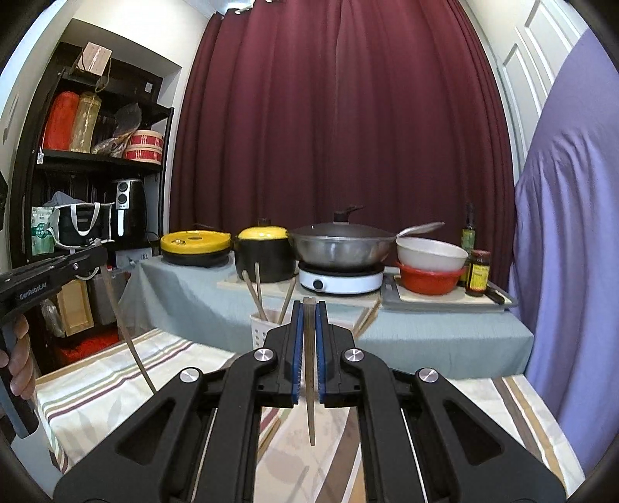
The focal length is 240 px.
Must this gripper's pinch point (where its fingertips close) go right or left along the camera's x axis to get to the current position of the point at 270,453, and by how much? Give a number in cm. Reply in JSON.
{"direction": "left", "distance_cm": 5.8}

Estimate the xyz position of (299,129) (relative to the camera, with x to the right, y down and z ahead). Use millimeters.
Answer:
(-47, -580, 1043)

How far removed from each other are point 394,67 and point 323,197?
766 millimetres

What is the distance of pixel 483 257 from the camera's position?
547mm

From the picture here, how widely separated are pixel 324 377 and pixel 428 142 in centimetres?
109.1

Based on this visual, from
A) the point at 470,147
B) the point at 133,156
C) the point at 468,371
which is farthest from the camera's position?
the point at 133,156

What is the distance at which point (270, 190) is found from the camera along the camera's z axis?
1.153m

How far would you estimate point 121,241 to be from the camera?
85.5 centimetres

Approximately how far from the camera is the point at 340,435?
29.3 centimetres

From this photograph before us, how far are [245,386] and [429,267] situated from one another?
1.977 feet

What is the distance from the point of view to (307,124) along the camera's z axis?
3.394 feet

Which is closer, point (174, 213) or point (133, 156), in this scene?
point (133, 156)

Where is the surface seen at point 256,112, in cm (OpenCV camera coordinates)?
(-28.5, -73.6, 110.4)

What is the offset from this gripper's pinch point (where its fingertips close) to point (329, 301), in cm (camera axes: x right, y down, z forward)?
(5.1, 10.2, 50.3)

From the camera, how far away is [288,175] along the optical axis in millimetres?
1108

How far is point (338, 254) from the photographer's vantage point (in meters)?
0.592

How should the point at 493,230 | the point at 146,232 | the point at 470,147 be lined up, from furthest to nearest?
the point at 146,232
the point at 470,147
the point at 493,230

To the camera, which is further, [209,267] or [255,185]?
[255,185]

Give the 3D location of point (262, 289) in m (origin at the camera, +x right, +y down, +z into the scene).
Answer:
(-0.145, 0.120, 0.713)

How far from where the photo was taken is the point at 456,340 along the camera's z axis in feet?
1.467

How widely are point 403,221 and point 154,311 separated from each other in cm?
108.7

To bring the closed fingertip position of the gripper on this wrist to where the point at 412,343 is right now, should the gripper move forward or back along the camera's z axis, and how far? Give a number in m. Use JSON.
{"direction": "forward", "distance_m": 0.351}

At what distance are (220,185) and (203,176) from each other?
0.124 m

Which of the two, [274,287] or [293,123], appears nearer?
[274,287]

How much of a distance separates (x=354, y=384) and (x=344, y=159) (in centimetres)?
103.4

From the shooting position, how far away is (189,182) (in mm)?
1208

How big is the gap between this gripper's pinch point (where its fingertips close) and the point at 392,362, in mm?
474
